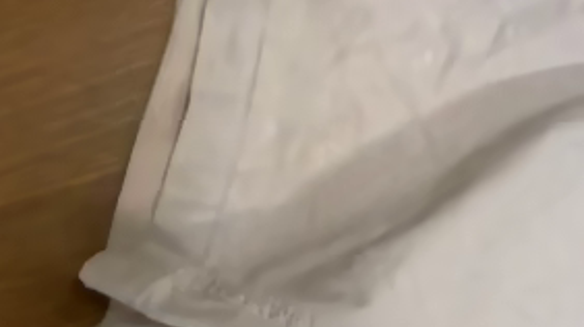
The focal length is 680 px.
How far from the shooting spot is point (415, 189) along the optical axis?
318 millimetres

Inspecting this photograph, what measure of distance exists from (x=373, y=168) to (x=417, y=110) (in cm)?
3.3

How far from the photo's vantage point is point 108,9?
31.4 centimetres

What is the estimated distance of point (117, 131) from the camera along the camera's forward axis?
0.307 metres

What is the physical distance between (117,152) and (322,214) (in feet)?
0.322

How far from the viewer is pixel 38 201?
0.978ft

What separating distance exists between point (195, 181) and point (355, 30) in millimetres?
100

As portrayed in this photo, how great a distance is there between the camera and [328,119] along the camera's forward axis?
31.8 cm

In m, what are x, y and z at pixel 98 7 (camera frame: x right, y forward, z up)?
(-0.091, 0.314, 0.073)

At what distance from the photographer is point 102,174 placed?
0.994ft

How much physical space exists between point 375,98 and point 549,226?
0.097 meters

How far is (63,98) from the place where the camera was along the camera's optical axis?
1.005ft

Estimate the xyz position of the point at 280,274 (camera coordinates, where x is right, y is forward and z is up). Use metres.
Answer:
(-0.006, 0.306, -0.050)

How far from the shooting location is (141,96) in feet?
1.019

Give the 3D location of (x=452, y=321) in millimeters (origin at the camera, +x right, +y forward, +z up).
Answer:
(71, 311, -72)

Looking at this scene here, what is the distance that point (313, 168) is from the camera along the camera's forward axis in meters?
0.314

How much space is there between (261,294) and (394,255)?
63mm

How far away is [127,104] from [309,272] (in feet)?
0.374
